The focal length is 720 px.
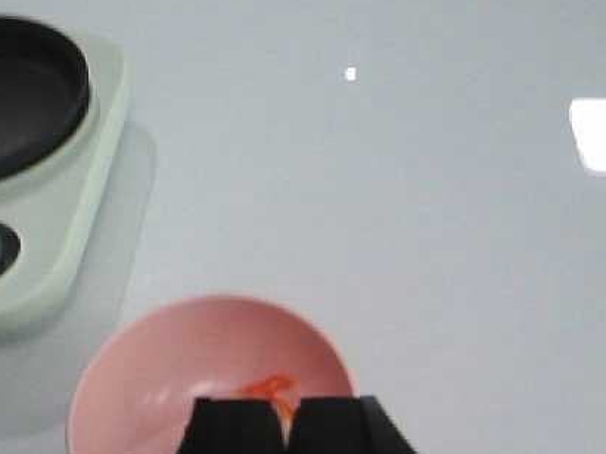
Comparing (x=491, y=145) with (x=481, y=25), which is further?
(x=481, y=25)

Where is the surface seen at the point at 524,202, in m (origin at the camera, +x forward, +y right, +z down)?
(0.507, 0.151, -0.016)

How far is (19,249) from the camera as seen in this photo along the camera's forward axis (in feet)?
1.293

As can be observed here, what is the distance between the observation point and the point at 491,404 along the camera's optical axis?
1.326 feet

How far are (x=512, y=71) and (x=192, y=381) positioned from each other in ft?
1.232

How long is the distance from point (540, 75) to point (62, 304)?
40.8cm

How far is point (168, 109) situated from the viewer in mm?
566

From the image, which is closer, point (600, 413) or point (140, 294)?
point (600, 413)

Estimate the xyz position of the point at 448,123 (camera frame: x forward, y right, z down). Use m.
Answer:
(0.559, 0.110, -0.078)

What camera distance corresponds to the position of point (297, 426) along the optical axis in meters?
0.106

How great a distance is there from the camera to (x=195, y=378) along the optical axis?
0.386m

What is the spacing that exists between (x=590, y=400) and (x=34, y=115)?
1.247ft

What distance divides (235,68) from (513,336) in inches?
12.33

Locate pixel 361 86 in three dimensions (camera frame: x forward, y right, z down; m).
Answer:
(0.587, 0.047, -0.112)

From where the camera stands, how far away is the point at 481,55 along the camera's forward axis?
61.5 centimetres

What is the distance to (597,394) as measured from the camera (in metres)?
0.411

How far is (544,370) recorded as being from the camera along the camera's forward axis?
420mm

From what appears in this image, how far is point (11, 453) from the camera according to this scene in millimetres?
380

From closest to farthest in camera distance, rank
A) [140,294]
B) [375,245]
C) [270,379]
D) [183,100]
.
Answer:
1. [270,379]
2. [140,294]
3. [375,245]
4. [183,100]

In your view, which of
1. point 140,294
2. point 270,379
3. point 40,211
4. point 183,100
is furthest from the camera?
point 183,100

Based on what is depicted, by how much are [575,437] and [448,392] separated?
0.069 meters

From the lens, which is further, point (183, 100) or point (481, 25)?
point (481, 25)

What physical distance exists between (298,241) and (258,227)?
29mm
